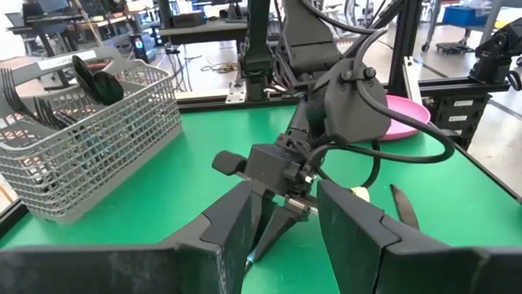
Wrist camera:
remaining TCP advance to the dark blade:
20.4 cm.
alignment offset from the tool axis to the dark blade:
17.6 cm right, then 13.6 cm down.
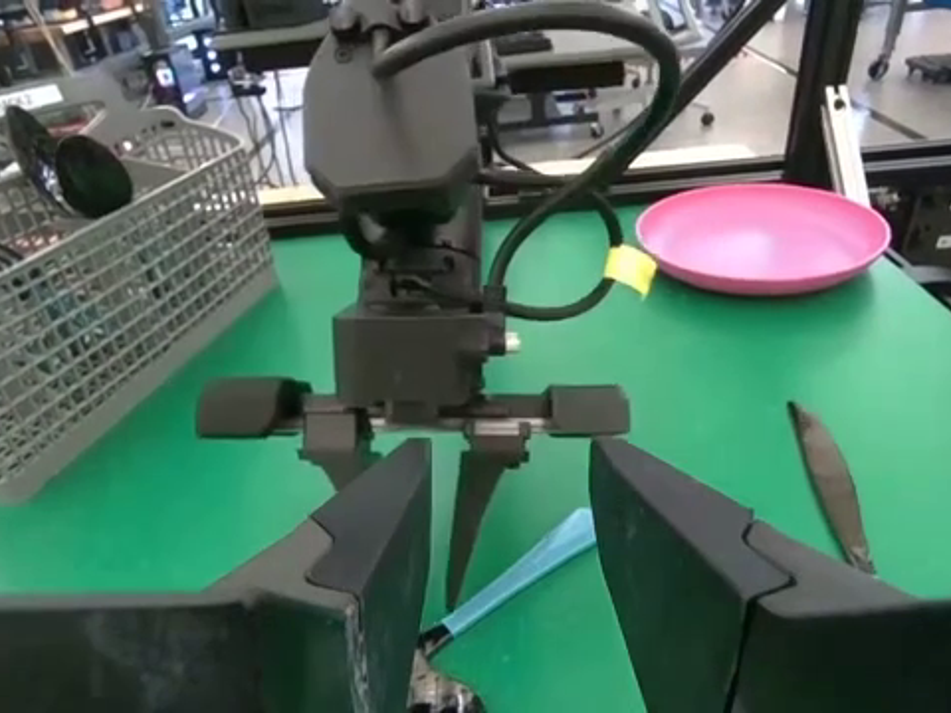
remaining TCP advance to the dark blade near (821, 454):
21.2 cm.
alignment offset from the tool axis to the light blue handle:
4.5 cm right, then 13.7 cm down.
